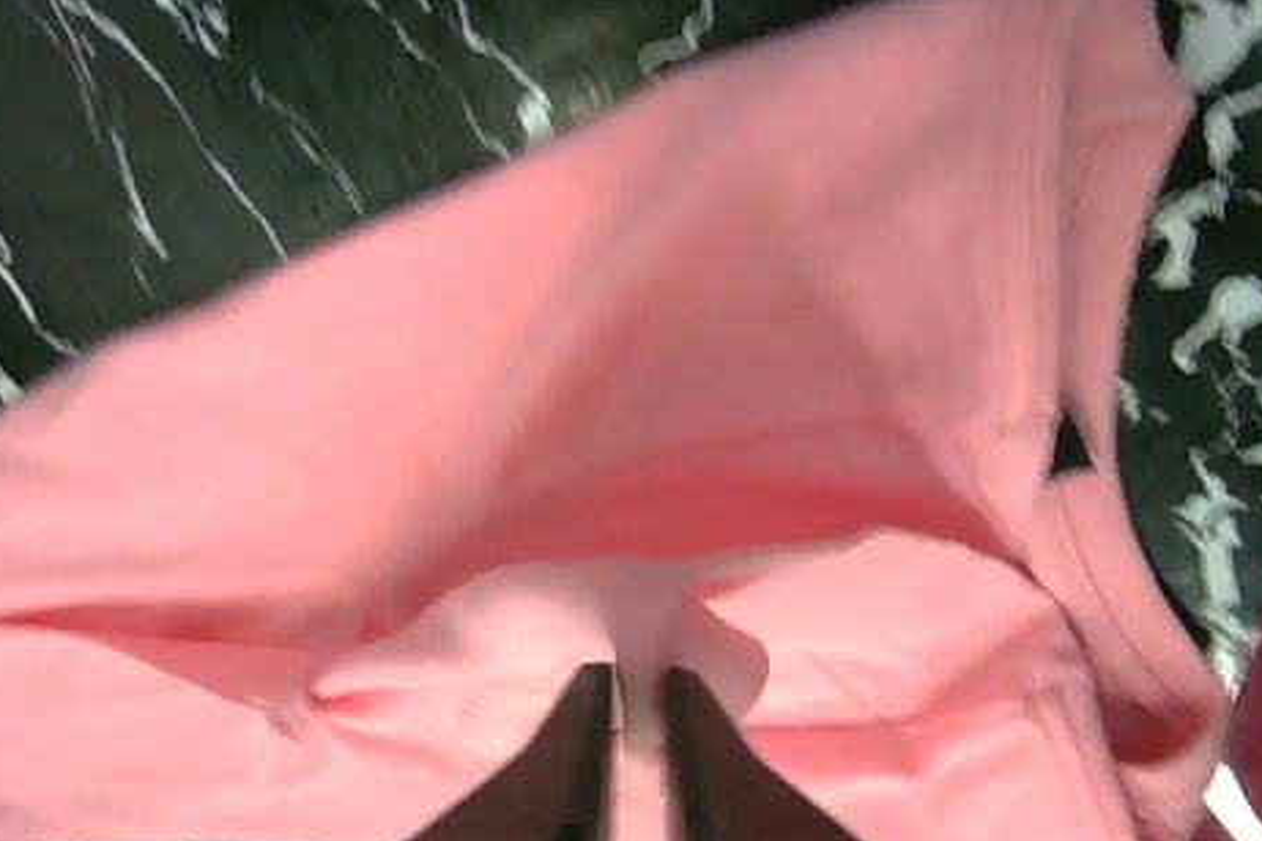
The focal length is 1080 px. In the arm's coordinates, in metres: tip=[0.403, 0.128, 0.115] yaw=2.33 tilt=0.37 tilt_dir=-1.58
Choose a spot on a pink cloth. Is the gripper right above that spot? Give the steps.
Pink cloth: pixel (696, 390)
Where the gripper would land: (764, 386)
Offset right in the picture ≈ -0.015 m
Offset up in the picture ≈ -0.004 m
Picture right, in the arm's axes = (cos(yaw), sin(yaw)) = (cos(2.33), sin(2.33)) = (-0.688, 0.725)
Picture up, in the arm's axes = (-sin(yaw), cos(yaw)) = (-0.725, -0.688)
Move = offset right × picture right + offset up × picture up = -0.015 × (-0.688, 0.725) + (-0.004) × (-0.725, -0.688) = (0.013, -0.008) m
Target = tip + move = (0.403, 0.128) + (0.013, -0.008) = (0.416, 0.120) m
Length of the move = √(0.013² + (-0.008)²) = 0.015 m
Lined up (within 0.02 m)? 0.015 < 0.02, so yes
